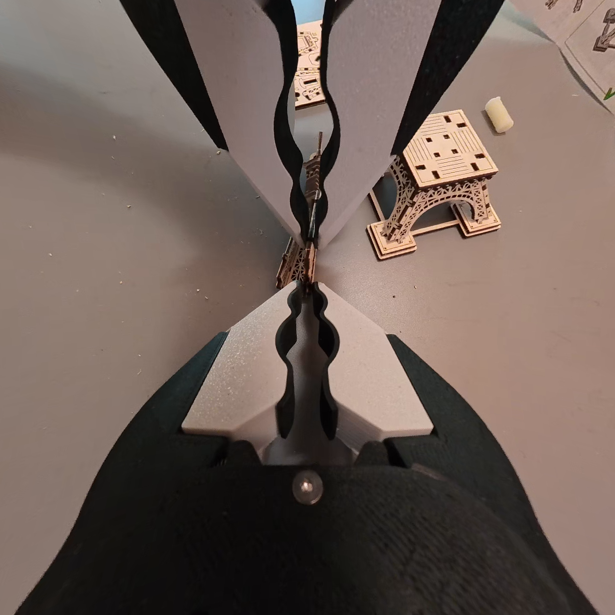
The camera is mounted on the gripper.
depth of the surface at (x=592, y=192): 18 cm
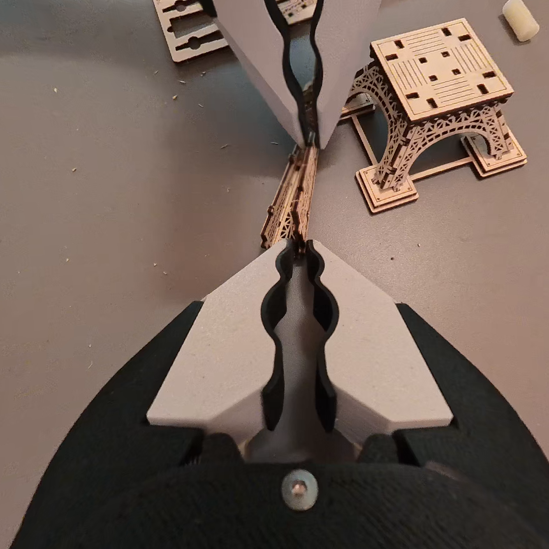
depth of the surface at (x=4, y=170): 20 cm
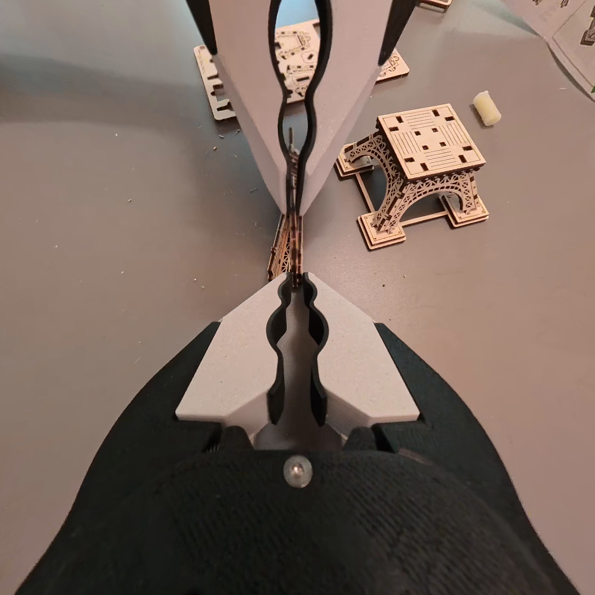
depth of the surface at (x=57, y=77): 21 cm
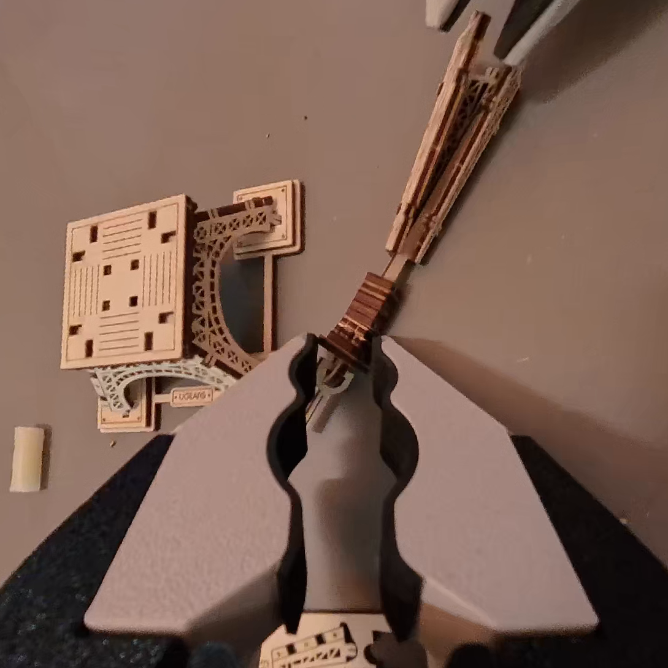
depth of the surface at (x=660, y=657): 5 cm
